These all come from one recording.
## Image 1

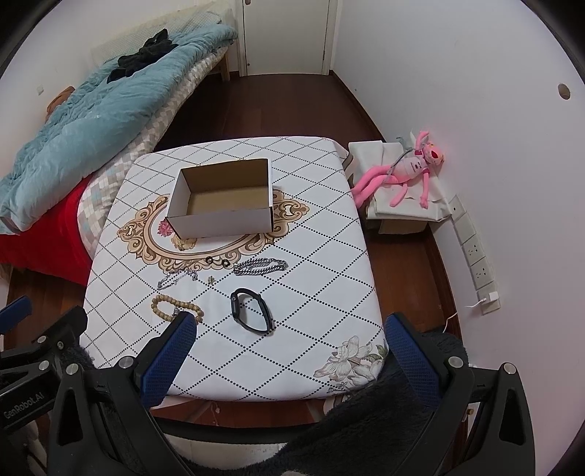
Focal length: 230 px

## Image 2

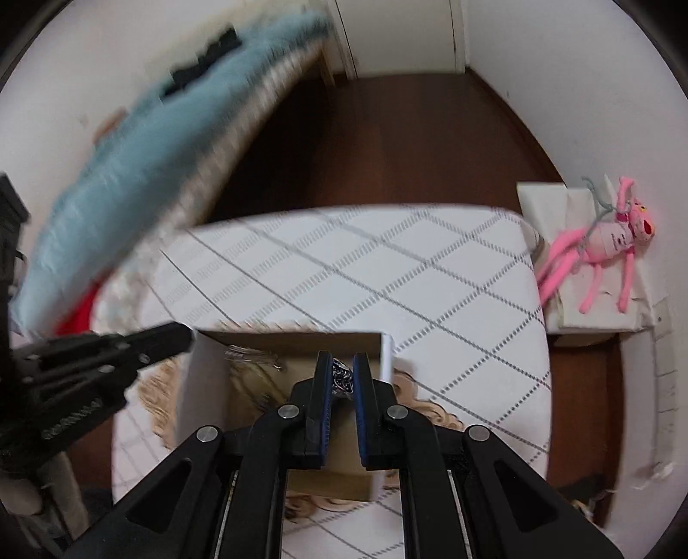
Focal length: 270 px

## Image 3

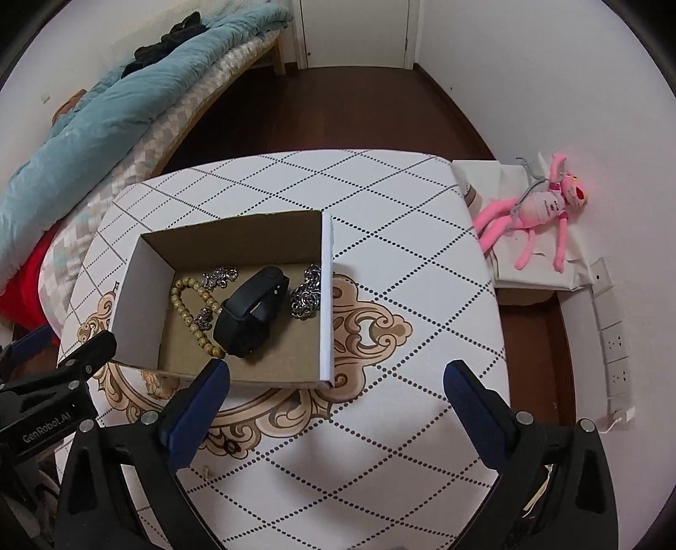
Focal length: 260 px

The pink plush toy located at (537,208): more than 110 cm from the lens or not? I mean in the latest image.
no
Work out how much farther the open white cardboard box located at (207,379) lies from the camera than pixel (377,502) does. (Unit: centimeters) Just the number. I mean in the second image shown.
4.7
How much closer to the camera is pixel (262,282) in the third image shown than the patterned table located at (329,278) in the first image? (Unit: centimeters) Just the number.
17.5
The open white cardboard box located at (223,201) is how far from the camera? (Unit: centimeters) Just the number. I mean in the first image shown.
42.5
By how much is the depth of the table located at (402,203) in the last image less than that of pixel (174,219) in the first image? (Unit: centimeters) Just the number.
5.4
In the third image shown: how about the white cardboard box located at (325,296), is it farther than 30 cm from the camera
no
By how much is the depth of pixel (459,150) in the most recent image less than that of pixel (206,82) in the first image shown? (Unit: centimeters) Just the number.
73.6
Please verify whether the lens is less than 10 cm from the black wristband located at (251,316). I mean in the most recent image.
no
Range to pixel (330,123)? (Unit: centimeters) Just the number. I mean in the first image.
134.6
